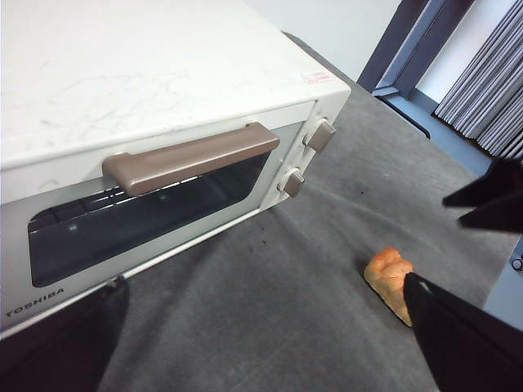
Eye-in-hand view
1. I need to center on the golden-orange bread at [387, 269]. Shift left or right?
right
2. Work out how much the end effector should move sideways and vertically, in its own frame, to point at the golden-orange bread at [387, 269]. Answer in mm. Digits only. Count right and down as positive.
(154, 186)
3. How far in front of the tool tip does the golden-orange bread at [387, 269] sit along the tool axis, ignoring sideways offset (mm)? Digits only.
313
